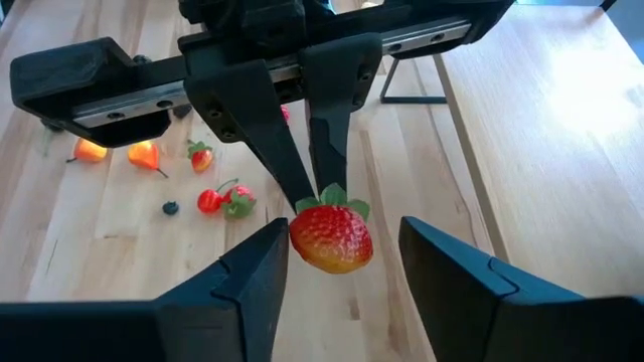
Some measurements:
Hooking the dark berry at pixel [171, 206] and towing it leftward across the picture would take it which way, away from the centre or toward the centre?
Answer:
away from the centre
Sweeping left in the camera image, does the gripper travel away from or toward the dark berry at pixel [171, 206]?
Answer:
toward
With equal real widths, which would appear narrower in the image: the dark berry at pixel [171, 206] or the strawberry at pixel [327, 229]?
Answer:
the dark berry
